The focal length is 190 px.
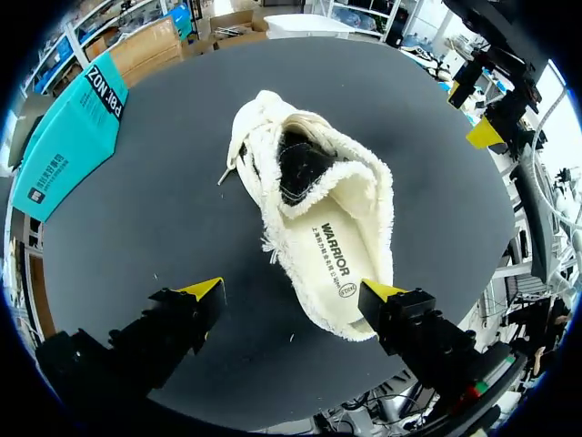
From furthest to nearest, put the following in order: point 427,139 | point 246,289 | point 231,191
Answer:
point 427,139 → point 231,191 → point 246,289

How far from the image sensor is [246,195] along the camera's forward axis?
0.20 meters

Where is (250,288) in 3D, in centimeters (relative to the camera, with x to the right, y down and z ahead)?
(-4.1, 7.2, 17.4)

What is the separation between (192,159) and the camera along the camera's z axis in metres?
0.21

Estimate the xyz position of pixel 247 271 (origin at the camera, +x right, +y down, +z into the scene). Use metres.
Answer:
(-0.044, 0.056, 0.179)

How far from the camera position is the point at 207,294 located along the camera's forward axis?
0.09 meters

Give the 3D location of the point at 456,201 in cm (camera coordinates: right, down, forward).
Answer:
(26.3, -2.0, 22.7)

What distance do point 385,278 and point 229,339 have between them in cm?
15.7

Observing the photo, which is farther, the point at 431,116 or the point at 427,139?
the point at 431,116

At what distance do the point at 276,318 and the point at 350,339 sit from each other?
7.5 centimetres

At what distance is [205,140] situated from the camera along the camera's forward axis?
221 mm

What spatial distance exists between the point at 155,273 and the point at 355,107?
0.35m

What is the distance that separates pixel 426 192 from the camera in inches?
8.82

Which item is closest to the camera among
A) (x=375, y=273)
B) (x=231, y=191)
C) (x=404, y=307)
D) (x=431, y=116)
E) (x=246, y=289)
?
(x=404, y=307)

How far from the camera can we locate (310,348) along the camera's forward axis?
6.26 inches

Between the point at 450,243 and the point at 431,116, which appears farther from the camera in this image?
the point at 431,116

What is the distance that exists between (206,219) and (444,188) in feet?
1.09

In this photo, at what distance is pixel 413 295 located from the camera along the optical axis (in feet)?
0.25

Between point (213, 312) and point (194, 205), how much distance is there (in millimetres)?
139

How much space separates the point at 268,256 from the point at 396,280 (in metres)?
0.15

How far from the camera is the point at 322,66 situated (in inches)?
11.71

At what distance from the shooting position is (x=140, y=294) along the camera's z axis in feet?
0.51
